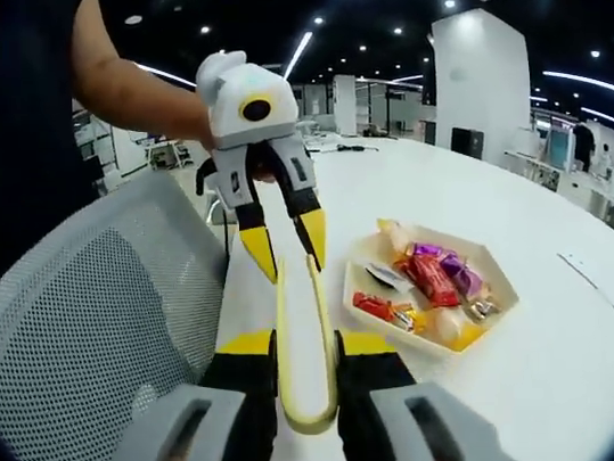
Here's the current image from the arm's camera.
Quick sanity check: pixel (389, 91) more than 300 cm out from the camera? yes
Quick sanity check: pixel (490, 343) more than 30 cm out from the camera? no
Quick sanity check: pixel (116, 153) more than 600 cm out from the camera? no
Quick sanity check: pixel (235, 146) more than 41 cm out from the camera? no
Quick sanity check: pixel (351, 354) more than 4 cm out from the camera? yes
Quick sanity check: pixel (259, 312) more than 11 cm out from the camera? yes
